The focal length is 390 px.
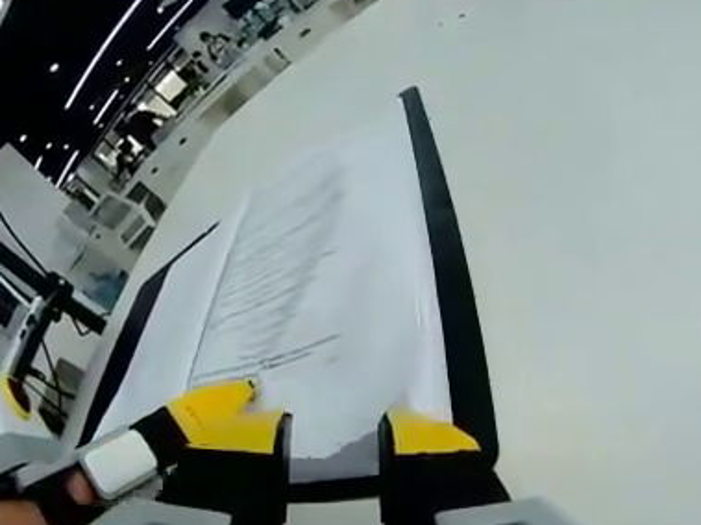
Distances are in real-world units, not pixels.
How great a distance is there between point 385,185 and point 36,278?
2.005 ft

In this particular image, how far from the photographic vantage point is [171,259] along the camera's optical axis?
1.729ft

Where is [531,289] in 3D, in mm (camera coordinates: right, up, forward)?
(72, -11, 144)

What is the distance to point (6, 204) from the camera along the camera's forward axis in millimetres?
3013

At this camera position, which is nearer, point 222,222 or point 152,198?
point 222,222

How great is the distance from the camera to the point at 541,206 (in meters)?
0.16

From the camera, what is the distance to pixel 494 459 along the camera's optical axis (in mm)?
112

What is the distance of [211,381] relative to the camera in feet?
0.75

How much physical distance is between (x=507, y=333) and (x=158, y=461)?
157mm

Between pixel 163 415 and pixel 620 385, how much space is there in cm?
18.4

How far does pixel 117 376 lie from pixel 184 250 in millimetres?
192

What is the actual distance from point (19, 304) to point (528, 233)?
651 millimetres

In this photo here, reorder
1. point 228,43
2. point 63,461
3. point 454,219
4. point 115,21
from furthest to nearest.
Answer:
1. point 228,43
2. point 115,21
3. point 454,219
4. point 63,461

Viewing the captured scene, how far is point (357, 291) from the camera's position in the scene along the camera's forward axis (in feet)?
0.62

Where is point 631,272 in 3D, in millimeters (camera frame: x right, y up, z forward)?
(103, -5, 116)

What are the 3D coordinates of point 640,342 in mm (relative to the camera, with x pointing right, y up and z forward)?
(96, -27, 101)

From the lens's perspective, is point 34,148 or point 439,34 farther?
point 34,148

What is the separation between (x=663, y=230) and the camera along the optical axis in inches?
4.48

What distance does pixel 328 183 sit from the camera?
284 mm

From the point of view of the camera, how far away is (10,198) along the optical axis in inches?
120.74

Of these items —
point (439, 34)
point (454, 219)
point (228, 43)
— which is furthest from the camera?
point (228, 43)

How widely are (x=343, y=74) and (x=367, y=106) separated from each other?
189 millimetres

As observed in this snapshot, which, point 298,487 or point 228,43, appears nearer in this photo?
point 298,487
